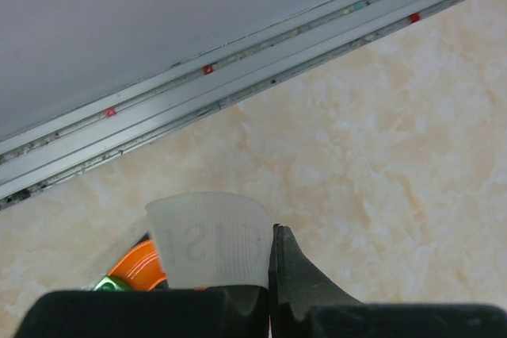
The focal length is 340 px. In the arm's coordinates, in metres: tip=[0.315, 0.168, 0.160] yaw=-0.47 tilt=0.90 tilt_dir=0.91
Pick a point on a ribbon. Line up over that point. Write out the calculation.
Ribbon: at (207, 238)
Where the gripper would land: (235, 214)
Offset right in the picture ~ -0.030 m
Offset up in the picture ~ 0.005 m (measured in the arm's xy plane; from this camera angle, the point appears below the landing spot)
Picture right, in the arm's axes = (cos(yaw), sin(yaw)) = (cos(-0.47), sin(-0.47)) = (0.892, -0.453)
Picture up, in the arm's axes = (-sin(yaw), cos(yaw)) = (0.453, 0.892)
Move = offset right * picture right + offset up * picture up = -0.030 * (0.892, -0.453) + 0.005 * (0.453, 0.892) = (-0.024, 0.018) m
Target = tip + move = (0.315, 0.168) + (-0.024, 0.018) = (0.291, 0.186) m
Distance to move = sqrt((-0.024)**2 + 0.018**2) = 0.030 m
Lined up before the move (within 0.02 m)? 0.030 >= 0.02, so no
